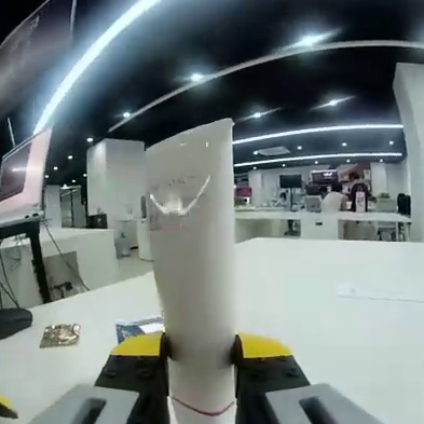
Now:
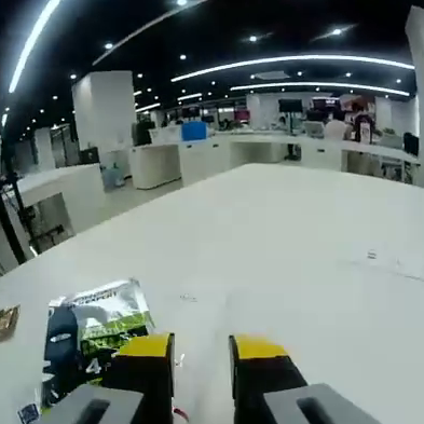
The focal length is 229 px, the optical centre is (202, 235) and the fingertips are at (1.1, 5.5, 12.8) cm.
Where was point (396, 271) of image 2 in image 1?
[379, 297]
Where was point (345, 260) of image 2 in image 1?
[336, 294]
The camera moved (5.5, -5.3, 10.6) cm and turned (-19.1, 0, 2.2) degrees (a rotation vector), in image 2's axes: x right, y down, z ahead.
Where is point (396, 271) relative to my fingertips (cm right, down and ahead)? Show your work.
In image 1: (379, 297)
Lens distortion: too large to triangulate
Depth ≈ 20.4 cm
Right of the camera ≈ 24.1 cm
Down from the camera ≈ 4.5 cm
From the fingertips = (right, down, depth) − fingertips = (24.1, 4.5, 20.4) − (1.1, 5.5, 12.8) = (23.0, -1.0, 7.6) cm
Between the fingers? no
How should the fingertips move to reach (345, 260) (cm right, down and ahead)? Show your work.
In image 1: (336, 294)
Lens distortion: too large to triangulate
Depth ≈ 24.6 cm
Right of the camera ≈ 18.1 cm
Down from the camera ≈ 3.2 cm
From the fingertips = (right, down, depth) − fingertips = (18.1, 3.2, 24.6) − (1.1, 5.5, 12.8) = (17.0, -2.3, 11.8) cm
Between the fingers? no
